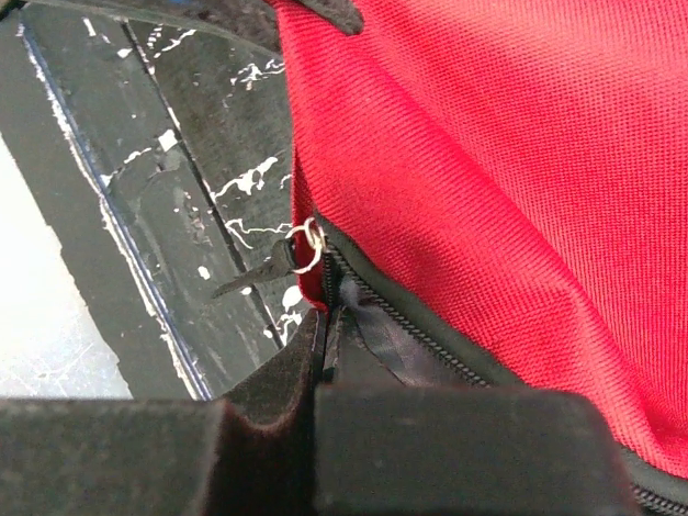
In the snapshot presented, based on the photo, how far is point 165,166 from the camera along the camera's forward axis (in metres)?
0.268

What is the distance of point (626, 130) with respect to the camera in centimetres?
12.3

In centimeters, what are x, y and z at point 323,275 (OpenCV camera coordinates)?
(-0.6, 0.5, 13.0)

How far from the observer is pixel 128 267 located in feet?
0.949

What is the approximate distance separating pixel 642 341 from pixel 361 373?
12.3 centimetres

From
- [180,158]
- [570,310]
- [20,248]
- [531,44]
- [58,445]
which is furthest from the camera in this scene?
[20,248]

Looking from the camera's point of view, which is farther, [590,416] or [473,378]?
[473,378]

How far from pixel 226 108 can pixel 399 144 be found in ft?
0.543

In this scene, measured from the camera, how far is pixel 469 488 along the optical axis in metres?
0.029

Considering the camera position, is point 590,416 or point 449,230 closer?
point 590,416

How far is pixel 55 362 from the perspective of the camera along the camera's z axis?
33.3 centimetres

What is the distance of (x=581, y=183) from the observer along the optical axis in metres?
0.134

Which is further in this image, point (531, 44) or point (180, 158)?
point (180, 158)

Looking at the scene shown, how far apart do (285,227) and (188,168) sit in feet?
0.223

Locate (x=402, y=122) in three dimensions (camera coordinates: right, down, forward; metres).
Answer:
(0.013, -0.030, 0.106)

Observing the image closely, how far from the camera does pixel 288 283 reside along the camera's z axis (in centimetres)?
25.0

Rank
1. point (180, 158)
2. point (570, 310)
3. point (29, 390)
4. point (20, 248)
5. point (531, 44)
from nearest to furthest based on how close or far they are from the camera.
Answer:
point (570, 310)
point (531, 44)
point (180, 158)
point (20, 248)
point (29, 390)

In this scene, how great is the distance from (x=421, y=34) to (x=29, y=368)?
0.359 meters

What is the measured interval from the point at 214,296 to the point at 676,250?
21.9cm

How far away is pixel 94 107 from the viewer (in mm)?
278

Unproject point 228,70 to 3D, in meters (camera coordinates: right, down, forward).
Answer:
(-0.058, -0.094, 0.240)

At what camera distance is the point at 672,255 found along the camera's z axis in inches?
5.48

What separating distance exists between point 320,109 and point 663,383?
156mm
